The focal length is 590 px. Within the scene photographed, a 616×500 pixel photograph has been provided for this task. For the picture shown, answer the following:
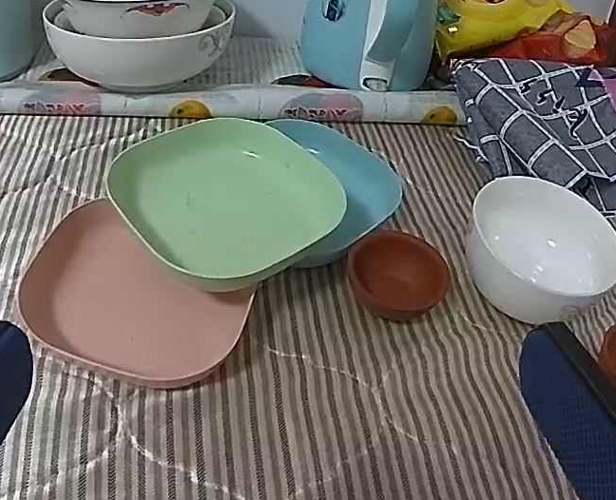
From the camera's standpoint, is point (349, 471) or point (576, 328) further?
point (576, 328)

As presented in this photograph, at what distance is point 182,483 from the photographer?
29.3cm

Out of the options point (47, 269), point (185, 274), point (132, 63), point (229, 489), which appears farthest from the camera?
point (132, 63)

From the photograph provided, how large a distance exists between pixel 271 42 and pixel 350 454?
1.683 feet

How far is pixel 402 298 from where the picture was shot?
0.408m

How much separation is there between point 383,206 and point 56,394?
0.276m

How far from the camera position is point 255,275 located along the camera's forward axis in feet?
1.099

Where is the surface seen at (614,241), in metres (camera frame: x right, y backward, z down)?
(0.230, -0.398, 0.001)

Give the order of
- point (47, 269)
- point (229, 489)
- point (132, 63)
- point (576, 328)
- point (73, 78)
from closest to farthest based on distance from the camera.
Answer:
point (229, 489) < point (47, 269) < point (576, 328) < point (132, 63) < point (73, 78)

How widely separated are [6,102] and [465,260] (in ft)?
1.414

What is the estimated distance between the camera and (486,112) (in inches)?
20.62

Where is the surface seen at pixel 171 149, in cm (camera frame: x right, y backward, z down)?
(-9.9, -41.2, -7.2)

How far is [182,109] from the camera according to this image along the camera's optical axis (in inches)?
20.32

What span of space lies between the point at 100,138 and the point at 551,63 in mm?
465

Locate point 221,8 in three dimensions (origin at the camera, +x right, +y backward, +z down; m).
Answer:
(-0.091, -0.573, -0.253)

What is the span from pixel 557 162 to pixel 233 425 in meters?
0.342

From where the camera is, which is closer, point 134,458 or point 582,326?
point 134,458

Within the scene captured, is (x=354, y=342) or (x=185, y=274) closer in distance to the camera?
(x=185, y=274)

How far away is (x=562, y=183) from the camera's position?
0.461 m

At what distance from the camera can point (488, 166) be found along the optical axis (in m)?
0.534

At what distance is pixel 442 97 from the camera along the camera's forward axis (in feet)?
1.864

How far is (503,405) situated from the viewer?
14.02 inches

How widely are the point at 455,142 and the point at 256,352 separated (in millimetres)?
320
